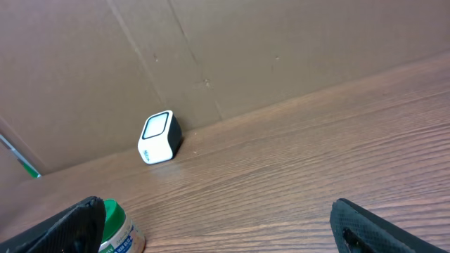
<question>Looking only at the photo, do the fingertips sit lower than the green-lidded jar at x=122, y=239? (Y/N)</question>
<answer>N.</answer>
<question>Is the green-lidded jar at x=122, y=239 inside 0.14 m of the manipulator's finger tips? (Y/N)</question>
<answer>N.</answer>
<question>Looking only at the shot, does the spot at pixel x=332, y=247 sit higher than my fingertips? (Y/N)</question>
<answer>N.</answer>
